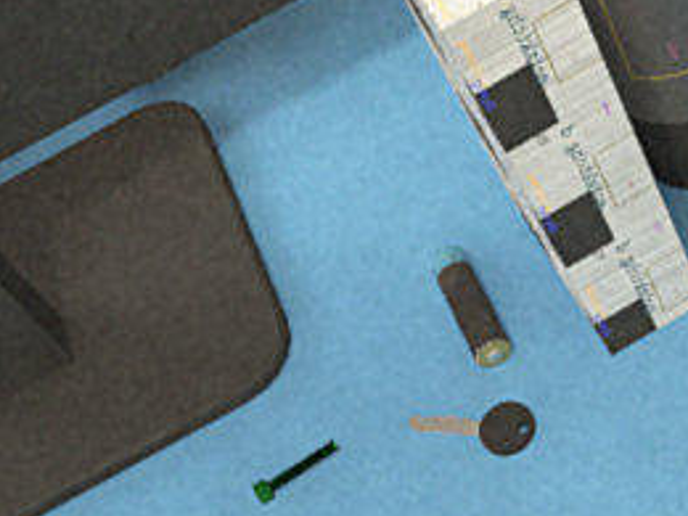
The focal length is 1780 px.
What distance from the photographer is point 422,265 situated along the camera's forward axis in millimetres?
678

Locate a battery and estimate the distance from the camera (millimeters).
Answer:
(469, 308), 639 millimeters

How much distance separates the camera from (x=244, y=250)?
2.313 ft

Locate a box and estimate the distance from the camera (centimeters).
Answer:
(525,72), 51.3 centimeters

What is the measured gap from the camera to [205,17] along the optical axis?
644 millimetres

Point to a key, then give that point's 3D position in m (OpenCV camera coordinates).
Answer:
[488, 430], at (0.050, 0.060, 0.620)

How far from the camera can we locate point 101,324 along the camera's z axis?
71.2 centimetres

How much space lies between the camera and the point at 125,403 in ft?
2.24

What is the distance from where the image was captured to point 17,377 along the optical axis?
2.306 feet
